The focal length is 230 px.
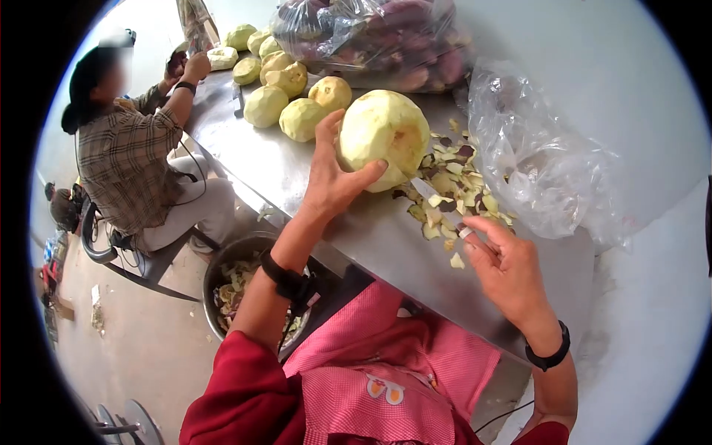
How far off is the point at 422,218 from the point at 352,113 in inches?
7.04

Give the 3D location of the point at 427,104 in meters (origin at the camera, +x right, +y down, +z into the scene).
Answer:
(0.143, -0.345, 0.564)

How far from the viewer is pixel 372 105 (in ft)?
0.855

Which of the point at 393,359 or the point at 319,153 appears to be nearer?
the point at 319,153

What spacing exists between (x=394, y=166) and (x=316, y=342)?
340 mm

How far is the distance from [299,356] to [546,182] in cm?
57.5

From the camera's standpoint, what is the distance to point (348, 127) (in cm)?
26.9

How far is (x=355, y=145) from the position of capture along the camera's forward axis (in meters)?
0.263

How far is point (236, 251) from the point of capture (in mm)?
899

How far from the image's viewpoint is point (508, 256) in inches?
7.63

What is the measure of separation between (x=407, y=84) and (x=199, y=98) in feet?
2.120

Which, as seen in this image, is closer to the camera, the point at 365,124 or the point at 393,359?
the point at 365,124

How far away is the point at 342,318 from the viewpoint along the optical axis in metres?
0.397

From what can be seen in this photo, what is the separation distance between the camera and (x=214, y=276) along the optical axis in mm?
906

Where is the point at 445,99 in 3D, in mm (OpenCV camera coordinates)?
(196, -365, 559)

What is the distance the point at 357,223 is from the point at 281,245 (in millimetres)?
153

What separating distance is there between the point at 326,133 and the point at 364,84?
29.8 cm

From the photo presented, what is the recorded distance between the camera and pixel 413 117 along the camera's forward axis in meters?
0.263

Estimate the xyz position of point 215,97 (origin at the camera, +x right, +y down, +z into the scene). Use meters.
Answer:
(-0.487, -0.393, 0.476)

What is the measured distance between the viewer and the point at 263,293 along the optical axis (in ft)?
0.826
